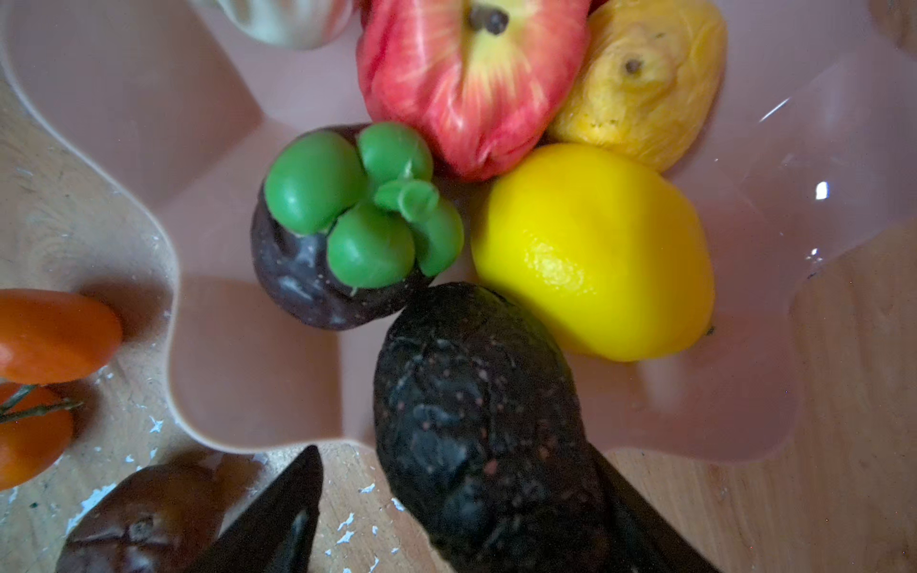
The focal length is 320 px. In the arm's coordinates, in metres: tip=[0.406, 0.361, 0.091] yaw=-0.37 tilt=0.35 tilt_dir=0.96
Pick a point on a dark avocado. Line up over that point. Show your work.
Dark avocado: at (485, 454)
Going straight down, the gripper lands at: (438, 364)
Gap right in the picture ~ 0.004 m
Gap up in the picture ~ 0.024 m, after correcting for the viewing angle (in raw pixels, the point is below the landing spot)
Picture right, in the arm's axes = (cos(yaw), sin(yaw)) = (cos(-0.37), sin(-0.37)) = (0.932, -0.362)
Picture up, in the arm's axes = (-sin(yaw), cos(yaw)) = (0.362, 0.932)
Move = gap right * picture right + gap up * picture up = 0.004 * (0.932, -0.362) + 0.024 * (0.362, 0.932) = (0.012, 0.021) m
Goal = tip + move = (0.406, 0.361) + (0.012, 0.021) = (0.418, 0.382) m
Distance to move = sqrt(0.012**2 + 0.021**2) = 0.024 m
Lined up before moving (within 0.02 m)? 0.024 >= 0.02, so no
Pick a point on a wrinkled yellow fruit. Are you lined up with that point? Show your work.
Wrinkled yellow fruit: at (638, 104)
Going straight down, the gripper lands at: (438, 364)
Gap right in the picture ~ 0.058 m
Gap up in the picture ~ 0.100 m
Picture right, in the arm's axes = (cos(yaw), sin(yaw)) = (cos(-0.37), sin(-0.37)) = (0.932, -0.362)
Picture up, in the arm's axes = (-sin(yaw), cos(yaw)) = (0.362, 0.932)
Move = gap right * picture right + gap up * picture up = 0.058 * (0.932, -0.362) + 0.100 * (0.362, 0.932) = (0.090, 0.072) m
Goal = tip + move = (0.406, 0.361) + (0.090, 0.072) = (0.496, 0.433) m
Distance to move = sqrt(0.090**2 + 0.072**2) = 0.115 m
Lined up (within 0.02 m)? 0.115 >= 0.02, so no
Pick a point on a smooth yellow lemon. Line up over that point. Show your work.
Smooth yellow lemon: at (590, 243)
Going straight down, the gripper lands at: (438, 364)
Gap right in the picture ~ 0.040 m
Gap up in the picture ~ 0.060 m
Picture right, in the arm's axes = (cos(yaw), sin(yaw)) = (cos(-0.37), sin(-0.37)) = (0.932, -0.362)
Picture up, in the arm's axes = (-sin(yaw), cos(yaw)) = (0.362, 0.932)
Move = gap right * picture right + gap up * picture up = 0.040 * (0.932, -0.362) + 0.060 * (0.362, 0.932) = (0.059, 0.041) m
Goal = tip + move = (0.406, 0.361) + (0.059, 0.041) = (0.465, 0.402) m
Distance to move = sqrt(0.059**2 + 0.041**2) = 0.072 m
Lined up before moving (within 0.02 m)? 0.072 >= 0.02, so no
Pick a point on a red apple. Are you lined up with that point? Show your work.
Red apple: at (466, 68)
Going straight down, the gripper lands at: (438, 364)
Gap right in the picture ~ 0.003 m
Gap up in the picture ~ 0.102 m
Picture right, in the arm's axes = (cos(yaw), sin(yaw)) = (cos(-0.37), sin(-0.37)) = (0.932, -0.362)
Picture up, in the arm's axes = (-sin(yaw), cos(yaw)) = (0.362, 0.932)
Move = gap right * picture right + gap up * picture up = 0.003 * (0.932, -0.362) + 0.102 * (0.362, 0.932) = (0.040, 0.094) m
Goal = tip + move = (0.406, 0.361) + (0.040, 0.094) = (0.446, 0.455) m
Distance to move = sqrt(0.040**2 + 0.094**2) = 0.102 m
Lined up (within 0.02 m)? 0.102 >= 0.02, so no
